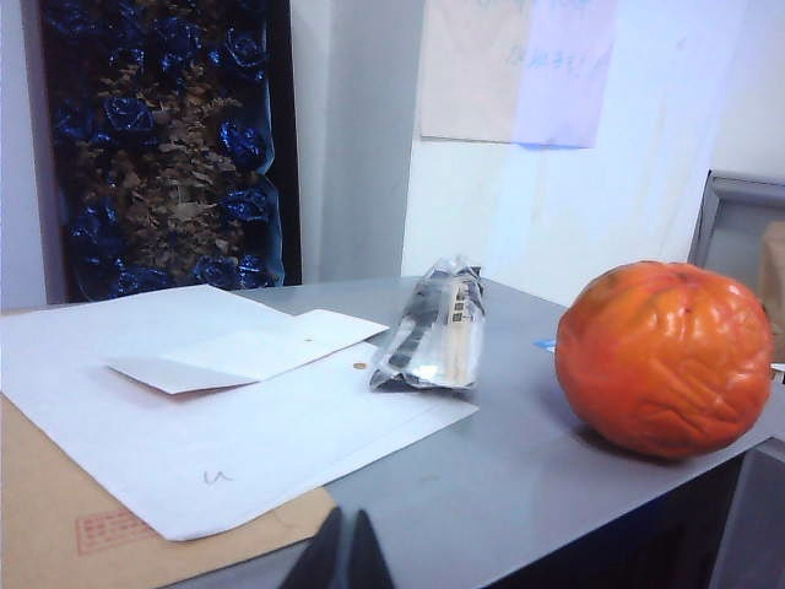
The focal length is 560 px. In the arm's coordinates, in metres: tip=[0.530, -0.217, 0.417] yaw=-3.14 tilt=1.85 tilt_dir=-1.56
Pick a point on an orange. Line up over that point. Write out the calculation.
Orange: pixel (666, 358)
Where the gripper would land: below the picture
Gap right in the picture ≈ 0.097 m
Gap up in the picture ≈ 0.095 m
Picture right, in the arm's axes = (cos(yaw), sin(yaw)) = (cos(-3.14), sin(-3.14)) = (-1.000, -0.002)
Picture up, in the arm's axes = (-sin(yaw), cos(yaw)) = (0.002, -1.000)
Move = gap right × picture right + gap up × picture up = 0.097 × (-1.000, -0.002) + 0.095 × (0.002, -1.000) = (-0.097, -0.095) m
New position = tip + move = (0.530, -0.217) + (-0.097, -0.095) = (0.433, -0.312) m
Length of the move = √((-0.097)² + (-0.095)²) = 0.136 m
Lined up already (within 0.02 m)? 0.136 ≥ 0.02, so no
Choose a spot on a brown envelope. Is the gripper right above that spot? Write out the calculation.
Brown envelope: pixel (72, 515)
Where the gripper would land: below the picture
Gap right in the picture ≈ -0.079 m
Gap up in the picture ≈ 0.049 m
Picture right, in the arm's axes = (cos(yaw), sin(yaw)) = (cos(-3.14), sin(-3.14)) = (-1.000, -0.002)
Picture up, in the arm's axes = (-sin(yaw), cos(yaw)) = (0.002, -1.000)
Move = gap right × picture right + gap up × picture up = -0.079 × (-1.000, -0.002) + 0.049 × (0.002, -1.000) = (0.079, -0.049) m
New position = tip + move = (0.530, -0.217) + (0.079, -0.049) = (0.609, -0.266) m
Length of the move = √(0.079² + (-0.049)²) = 0.093 m
Lined up (within 0.02 m)? 0.093 ≥ 0.02, so no
